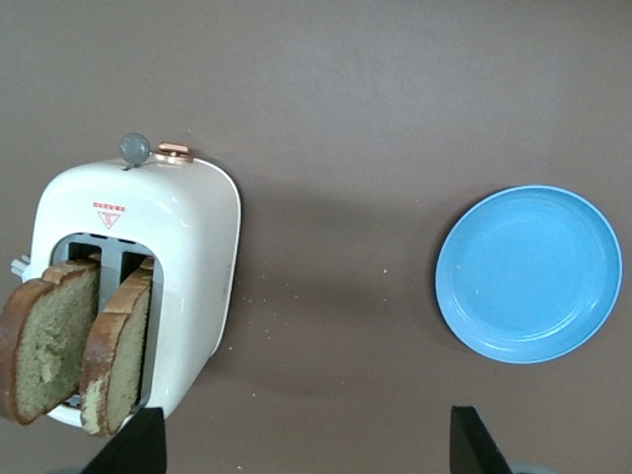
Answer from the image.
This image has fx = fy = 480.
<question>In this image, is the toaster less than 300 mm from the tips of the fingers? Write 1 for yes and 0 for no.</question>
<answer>1</answer>
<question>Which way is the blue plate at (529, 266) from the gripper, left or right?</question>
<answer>Should be right.</answer>
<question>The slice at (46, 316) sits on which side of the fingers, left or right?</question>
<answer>Pretty sure it's left.</answer>
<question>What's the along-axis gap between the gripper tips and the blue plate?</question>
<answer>Looks like 366 mm.</answer>
